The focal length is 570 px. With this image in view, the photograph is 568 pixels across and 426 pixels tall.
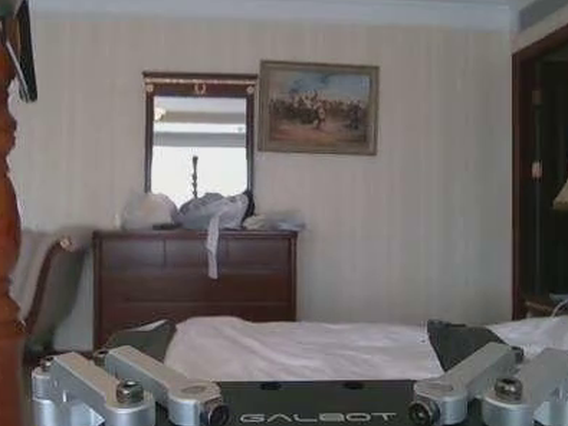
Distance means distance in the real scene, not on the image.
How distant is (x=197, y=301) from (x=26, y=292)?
2.994ft

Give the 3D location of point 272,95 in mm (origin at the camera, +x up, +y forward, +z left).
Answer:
(788, 3796, 77)

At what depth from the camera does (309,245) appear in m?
3.83

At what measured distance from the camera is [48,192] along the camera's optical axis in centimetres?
363.1

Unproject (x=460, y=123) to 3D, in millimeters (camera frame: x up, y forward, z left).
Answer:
(628, 3965, -1233)

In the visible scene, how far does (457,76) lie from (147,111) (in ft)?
7.04

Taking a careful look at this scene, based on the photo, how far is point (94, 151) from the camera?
12.034ft

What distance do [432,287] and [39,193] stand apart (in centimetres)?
269.3

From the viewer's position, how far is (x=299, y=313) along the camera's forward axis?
12.534 ft

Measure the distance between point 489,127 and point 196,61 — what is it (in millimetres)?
2081

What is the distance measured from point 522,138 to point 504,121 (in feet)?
0.63

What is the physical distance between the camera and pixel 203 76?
12.092 feet

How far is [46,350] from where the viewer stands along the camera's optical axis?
3543 mm

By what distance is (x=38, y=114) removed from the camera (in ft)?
11.89

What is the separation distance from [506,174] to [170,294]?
2.45 metres

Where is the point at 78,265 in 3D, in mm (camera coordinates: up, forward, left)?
(-321, 3440, 1257)

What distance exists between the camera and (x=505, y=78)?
400.6 cm

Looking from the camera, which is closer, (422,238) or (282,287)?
(282,287)

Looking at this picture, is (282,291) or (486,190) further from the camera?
(486,190)

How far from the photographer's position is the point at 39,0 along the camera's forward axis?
142.59 inches
